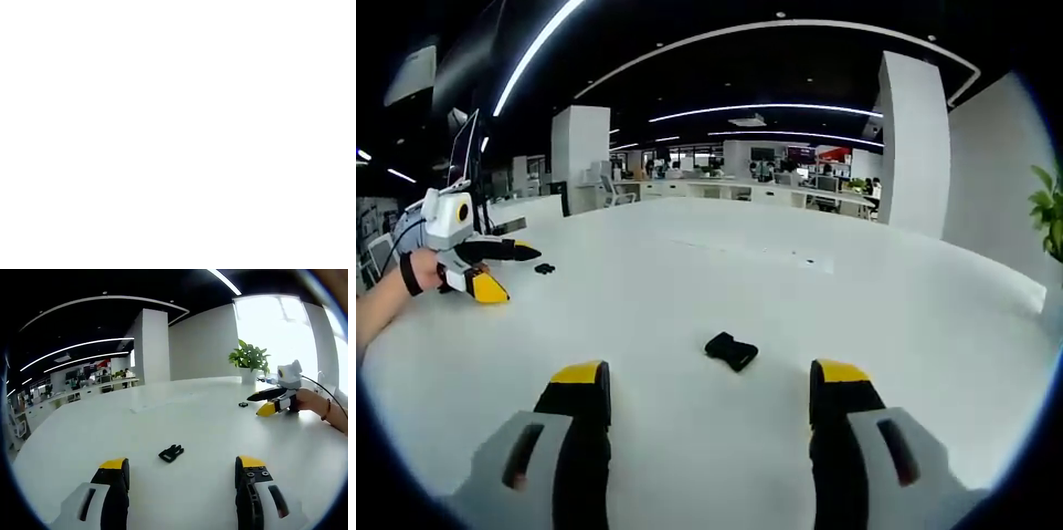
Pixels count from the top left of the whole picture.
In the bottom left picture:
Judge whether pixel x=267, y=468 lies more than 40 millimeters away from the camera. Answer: yes
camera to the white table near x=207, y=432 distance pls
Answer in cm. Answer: approximately 17.6 centimeters
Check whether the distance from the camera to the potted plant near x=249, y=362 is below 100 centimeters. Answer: yes
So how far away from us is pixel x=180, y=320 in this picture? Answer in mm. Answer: approximately 2778 millimeters
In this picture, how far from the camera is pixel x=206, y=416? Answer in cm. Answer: approximately 23.3 centimeters
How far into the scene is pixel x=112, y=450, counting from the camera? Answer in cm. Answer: approximately 13.5 centimeters
